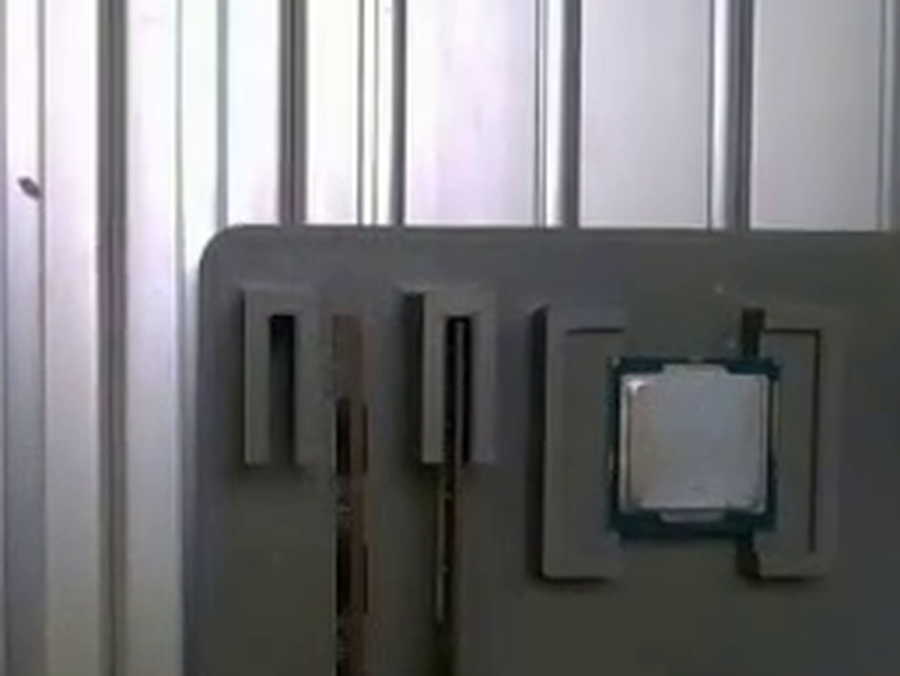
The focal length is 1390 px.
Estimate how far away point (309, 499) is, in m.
0.301
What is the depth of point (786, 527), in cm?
29.5
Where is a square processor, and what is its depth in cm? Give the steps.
Pixel: (691, 422)
Edge pixels: (693, 362), (693, 534)
Apparent span = 534 − 362 = 172 px
True span ≈ 3.7 cm
Distance from the camera = focal length × true span / apparent span = 1390 × 3.7 / 172 = 29.9 cm
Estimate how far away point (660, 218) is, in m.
0.306
